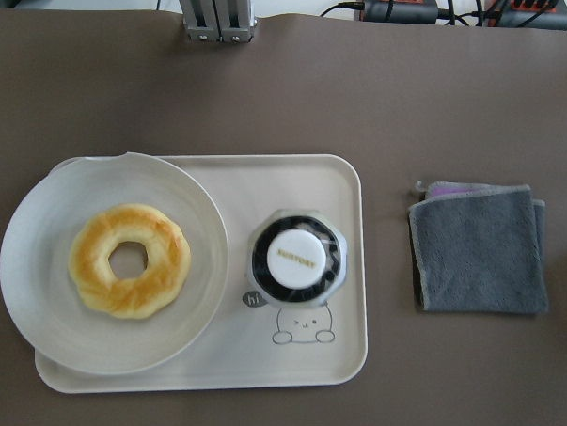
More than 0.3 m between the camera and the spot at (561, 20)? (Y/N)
Y
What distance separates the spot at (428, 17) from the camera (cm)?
53.7 cm
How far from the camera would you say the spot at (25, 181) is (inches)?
16.9 in
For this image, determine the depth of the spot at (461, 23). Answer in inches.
21.2 in
